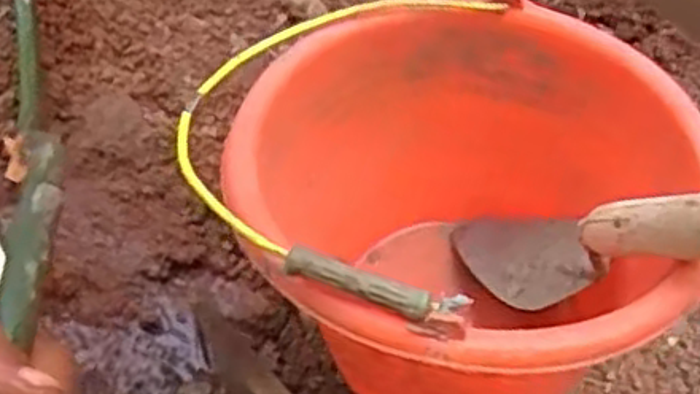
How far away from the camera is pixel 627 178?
2.307 feet

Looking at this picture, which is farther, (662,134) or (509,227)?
(509,227)

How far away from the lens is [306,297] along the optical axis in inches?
20.63

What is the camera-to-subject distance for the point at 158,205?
814mm

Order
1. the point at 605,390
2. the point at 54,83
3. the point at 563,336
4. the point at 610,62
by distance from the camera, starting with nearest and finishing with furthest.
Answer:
the point at 563,336 → the point at 610,62 → the point at 605,390 → the point at 54,83

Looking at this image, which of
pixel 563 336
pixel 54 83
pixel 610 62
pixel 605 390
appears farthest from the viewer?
pixel 54 83

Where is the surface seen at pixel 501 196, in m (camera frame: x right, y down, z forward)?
(0.117, -0.001, 0.758)

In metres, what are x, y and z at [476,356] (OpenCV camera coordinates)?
(0.063, 0.079, 0.493)

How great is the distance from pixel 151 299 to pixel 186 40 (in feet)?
0.888

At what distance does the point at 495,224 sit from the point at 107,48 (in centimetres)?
40.4

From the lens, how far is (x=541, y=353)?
49.5 cm

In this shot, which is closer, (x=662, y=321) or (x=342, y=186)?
(x=662, y=321)

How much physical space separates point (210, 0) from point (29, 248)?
569 mm

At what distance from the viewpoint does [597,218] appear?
58.0cm

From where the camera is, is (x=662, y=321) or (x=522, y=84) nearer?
(x=662, y=321)

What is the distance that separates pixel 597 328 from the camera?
510 millimetres

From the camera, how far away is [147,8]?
0.957 meters

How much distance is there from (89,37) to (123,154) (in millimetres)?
169

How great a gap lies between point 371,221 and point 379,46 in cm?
15.9

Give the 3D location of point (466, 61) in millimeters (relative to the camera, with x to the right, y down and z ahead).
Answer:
(82, -95, 689)

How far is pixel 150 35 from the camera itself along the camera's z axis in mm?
938

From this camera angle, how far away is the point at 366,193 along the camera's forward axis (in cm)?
75.7

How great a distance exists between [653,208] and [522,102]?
7.48 inches
